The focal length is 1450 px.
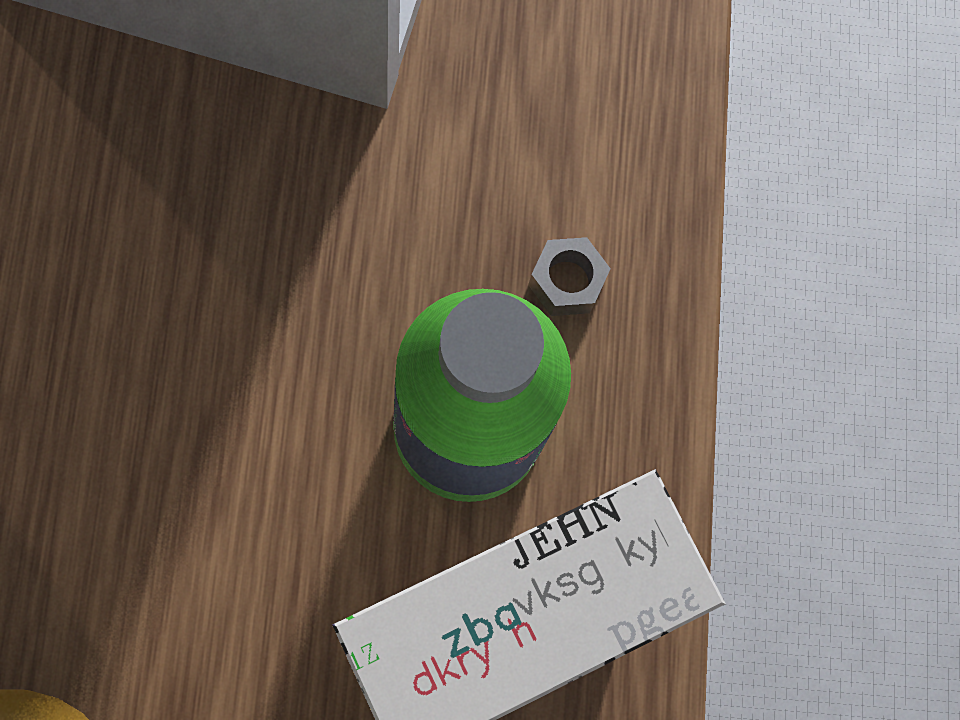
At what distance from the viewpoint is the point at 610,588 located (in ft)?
1.16

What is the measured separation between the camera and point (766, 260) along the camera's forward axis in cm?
146.5

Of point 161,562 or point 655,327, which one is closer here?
point 161,562

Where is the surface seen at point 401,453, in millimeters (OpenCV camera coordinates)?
(-28, 33, 516)

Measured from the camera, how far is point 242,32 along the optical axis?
1.747 feet

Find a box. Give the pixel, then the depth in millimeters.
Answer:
(532,611), 351 millimeters

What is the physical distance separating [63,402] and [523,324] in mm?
196

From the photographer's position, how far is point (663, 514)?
1.177 ft

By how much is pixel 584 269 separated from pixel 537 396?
0.405ft

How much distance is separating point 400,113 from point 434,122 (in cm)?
1.4

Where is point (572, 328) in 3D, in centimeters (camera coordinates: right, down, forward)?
(3.5, -1.2, 54.4)

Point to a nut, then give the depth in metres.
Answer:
(575,255), 0.542 metres

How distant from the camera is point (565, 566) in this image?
0.35m

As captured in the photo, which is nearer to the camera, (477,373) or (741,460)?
(477,373)

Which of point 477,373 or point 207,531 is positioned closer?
point 477,373

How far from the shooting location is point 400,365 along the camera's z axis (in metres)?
0.45

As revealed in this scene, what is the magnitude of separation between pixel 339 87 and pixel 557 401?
0.18 metres

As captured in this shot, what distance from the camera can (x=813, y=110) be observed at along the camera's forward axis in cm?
151.0

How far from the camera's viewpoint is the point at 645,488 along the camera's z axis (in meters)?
0.36
